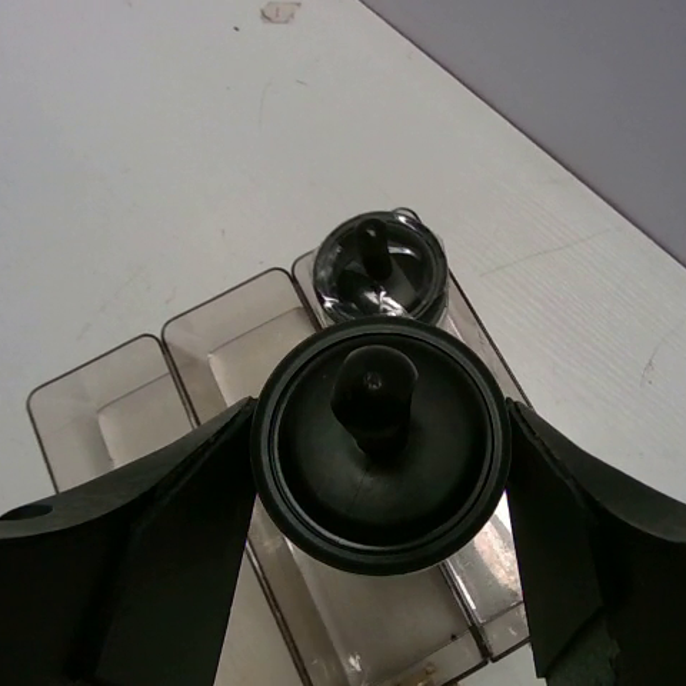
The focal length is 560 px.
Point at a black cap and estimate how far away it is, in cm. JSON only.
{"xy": [380, 439], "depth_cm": 11.5}
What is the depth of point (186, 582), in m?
0.095
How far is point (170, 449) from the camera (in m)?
0.106
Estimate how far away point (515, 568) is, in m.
0.320
